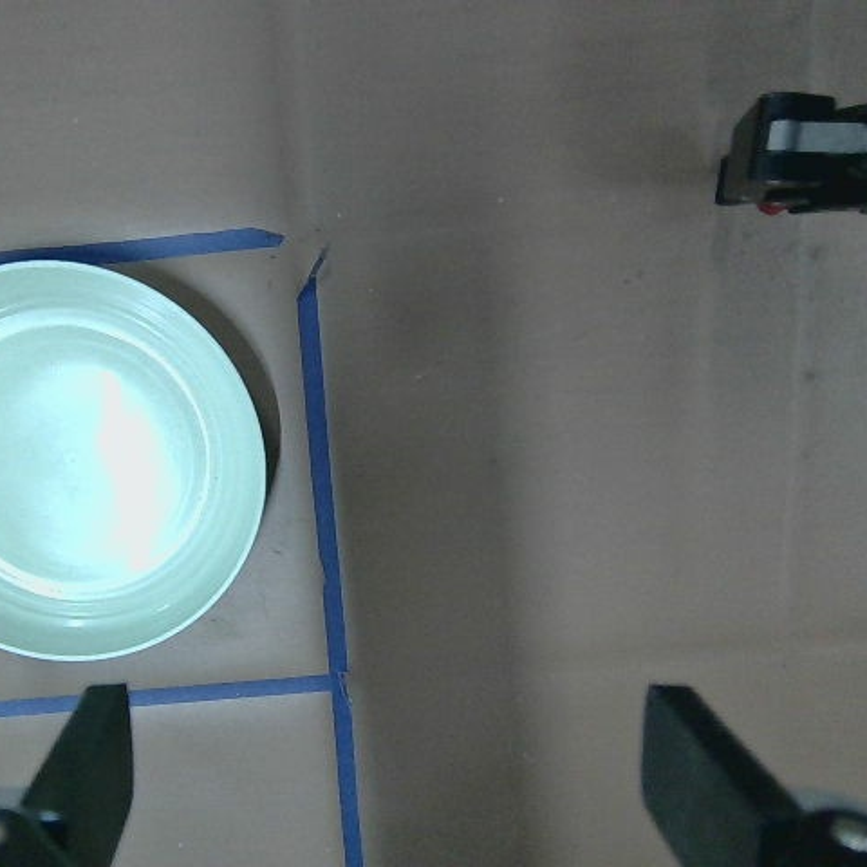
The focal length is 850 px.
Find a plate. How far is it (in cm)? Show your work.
Pixel: (60, 459)
Edge pixels: (59, 262), (59, 658)
Apparent span = 658 - 262 = 396 px
Physical span ≈ 19.8 cm
Depth = focal length * physical span / apparent span = 850 * 19.8 / 396 = 42.5 cm
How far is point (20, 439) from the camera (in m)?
0.419
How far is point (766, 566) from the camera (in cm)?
44.5
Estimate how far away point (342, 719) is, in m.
0.469
